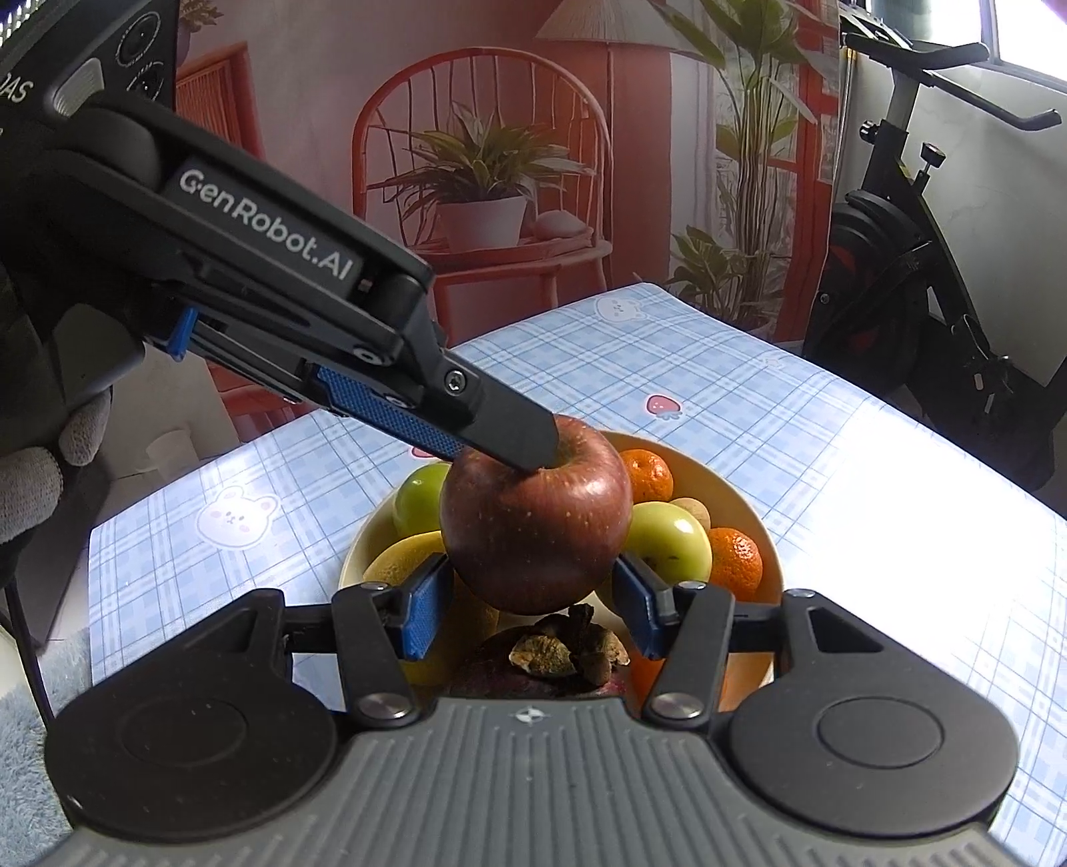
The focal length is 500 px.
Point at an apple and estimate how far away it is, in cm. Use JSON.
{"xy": [534, 527], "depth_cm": 11.8}
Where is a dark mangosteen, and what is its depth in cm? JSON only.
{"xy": [547, 667], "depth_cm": 12.1}
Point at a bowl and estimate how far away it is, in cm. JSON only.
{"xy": [747, 513], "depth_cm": 21.9}
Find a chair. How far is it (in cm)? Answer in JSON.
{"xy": [511, 258], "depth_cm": 77.2}
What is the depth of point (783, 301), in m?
0.926
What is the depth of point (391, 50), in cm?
52.7
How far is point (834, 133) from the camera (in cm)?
70.7
